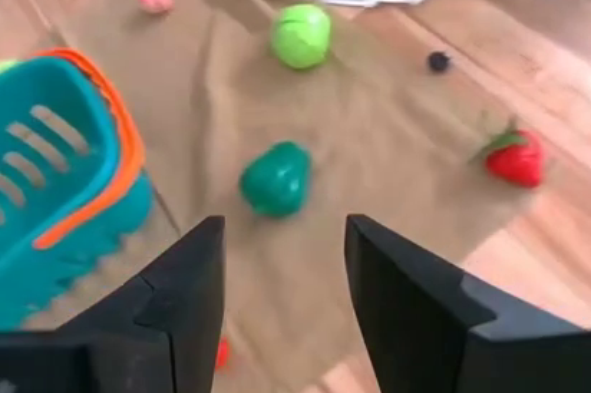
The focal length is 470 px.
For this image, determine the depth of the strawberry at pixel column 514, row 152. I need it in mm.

Roughly 283 millimetres.

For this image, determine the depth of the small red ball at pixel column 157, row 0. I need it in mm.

Roughly 470 millimetres.

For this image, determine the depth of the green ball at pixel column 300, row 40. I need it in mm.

Roughly 368 millimetres.

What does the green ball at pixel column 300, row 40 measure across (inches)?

Around 1.8 inches across.

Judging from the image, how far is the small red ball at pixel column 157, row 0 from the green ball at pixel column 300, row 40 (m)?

The distance is about 0.179 metres.

